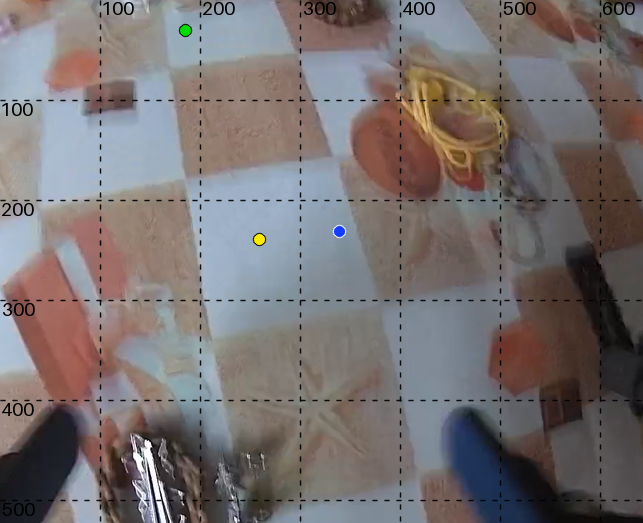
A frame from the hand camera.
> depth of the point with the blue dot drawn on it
I'd say 6.9 inches.
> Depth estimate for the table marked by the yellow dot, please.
Close to 6.6 inches.
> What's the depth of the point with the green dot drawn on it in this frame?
It's about 8.0 inches away.
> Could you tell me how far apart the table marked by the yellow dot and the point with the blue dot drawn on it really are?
My estimate is 1.3 inches.
